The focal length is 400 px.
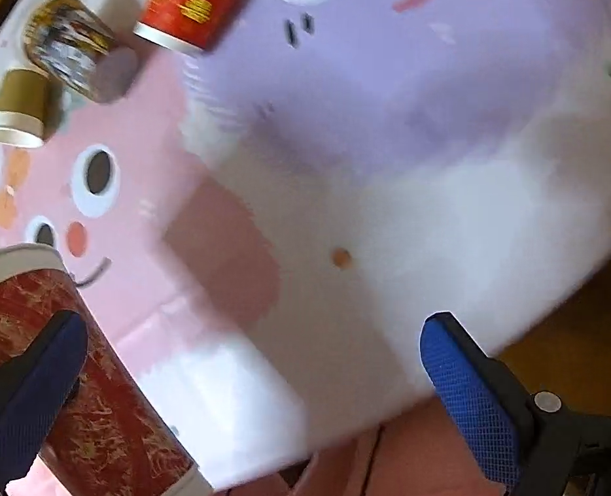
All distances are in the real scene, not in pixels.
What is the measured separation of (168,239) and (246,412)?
0.158 meters

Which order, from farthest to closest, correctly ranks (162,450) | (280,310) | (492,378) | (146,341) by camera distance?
(146,341) > (280,310) > (162,450) > (492,378)

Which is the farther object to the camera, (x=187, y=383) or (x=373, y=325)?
(x=187, y=383)

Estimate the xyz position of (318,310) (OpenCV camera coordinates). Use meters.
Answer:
(0.009, 0.044, 0.283)

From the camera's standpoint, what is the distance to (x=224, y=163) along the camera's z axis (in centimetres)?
30.0

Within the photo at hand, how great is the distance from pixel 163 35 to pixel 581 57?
309 mm

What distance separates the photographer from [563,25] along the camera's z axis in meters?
0.211

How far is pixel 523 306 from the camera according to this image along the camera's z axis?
0.237m

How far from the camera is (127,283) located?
1.110 feet

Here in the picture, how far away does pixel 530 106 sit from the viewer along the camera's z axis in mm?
227

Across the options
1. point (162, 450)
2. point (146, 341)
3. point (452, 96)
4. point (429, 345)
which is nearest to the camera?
point (429, 345)

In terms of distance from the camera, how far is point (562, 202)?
0.225m

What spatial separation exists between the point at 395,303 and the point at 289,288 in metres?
0.076

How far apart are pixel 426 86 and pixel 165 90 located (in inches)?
8.63

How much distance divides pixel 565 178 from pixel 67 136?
453mm

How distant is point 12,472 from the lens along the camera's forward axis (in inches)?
2.37

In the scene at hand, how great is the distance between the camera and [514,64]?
228 millimetres

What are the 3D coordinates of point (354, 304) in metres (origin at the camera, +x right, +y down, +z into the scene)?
(0.034, 0.039, 0.274)

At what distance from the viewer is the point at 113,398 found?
0.174 m

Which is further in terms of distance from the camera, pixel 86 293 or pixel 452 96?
pixel 86 293

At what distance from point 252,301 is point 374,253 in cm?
9.8

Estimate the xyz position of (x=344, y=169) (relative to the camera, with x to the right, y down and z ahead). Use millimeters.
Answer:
(27, -53, 271)

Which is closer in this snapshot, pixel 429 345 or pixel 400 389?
pixel 429 345
